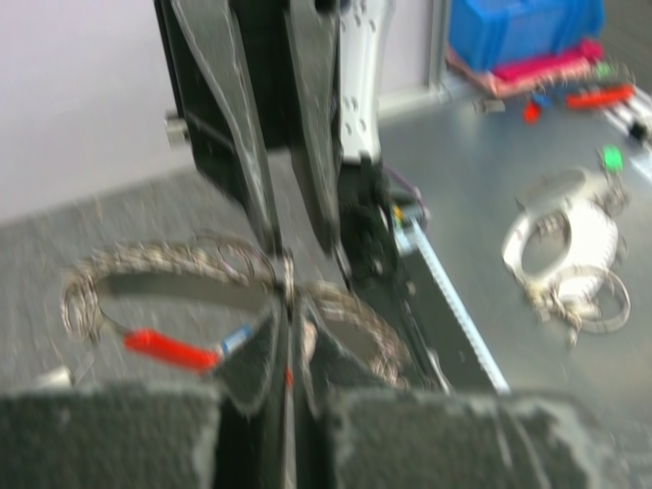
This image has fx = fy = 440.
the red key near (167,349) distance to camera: 191 mm
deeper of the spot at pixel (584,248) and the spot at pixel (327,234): the spot at pixel (584,248)
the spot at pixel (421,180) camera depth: 726 mm
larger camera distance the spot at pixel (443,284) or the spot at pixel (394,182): the spot at pixel (394,182)
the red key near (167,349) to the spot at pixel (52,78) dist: 686 mm
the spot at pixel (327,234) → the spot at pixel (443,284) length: 489 mm
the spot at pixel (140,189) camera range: 804 mm
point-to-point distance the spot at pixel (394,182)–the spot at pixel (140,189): 467 mm
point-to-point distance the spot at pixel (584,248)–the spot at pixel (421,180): 250 mm
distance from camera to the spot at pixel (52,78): 675 mm
